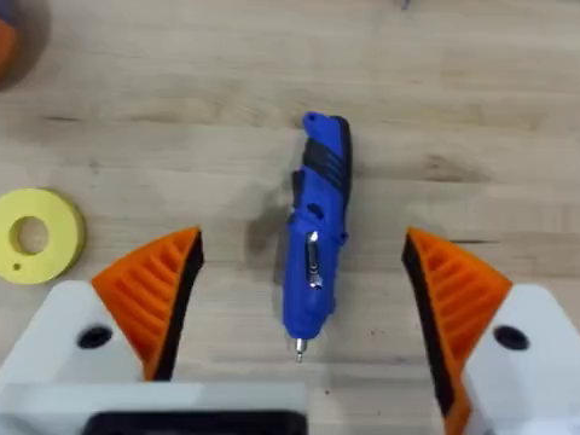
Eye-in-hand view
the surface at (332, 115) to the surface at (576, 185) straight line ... 257 mm
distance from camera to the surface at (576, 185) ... 446 mm
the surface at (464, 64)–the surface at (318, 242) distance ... 236 mm
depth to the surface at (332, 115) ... 438 mm
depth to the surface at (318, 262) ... 393 mm
